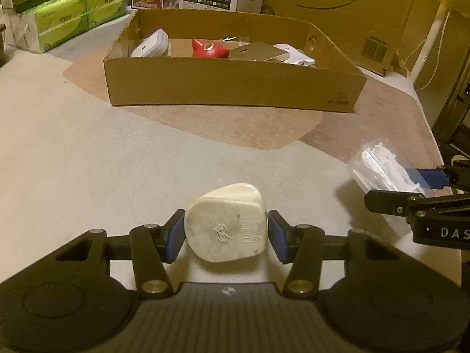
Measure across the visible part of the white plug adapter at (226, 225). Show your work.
True size ~ 4.4 cm
Edge pixels: (219, 188), (233, 261)
Size in the image = sqrt((233 - 219)**2 + (261 - 188)**2) = 74 px
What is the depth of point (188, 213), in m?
0.136
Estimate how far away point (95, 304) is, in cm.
4.8
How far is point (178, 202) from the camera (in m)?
0.206
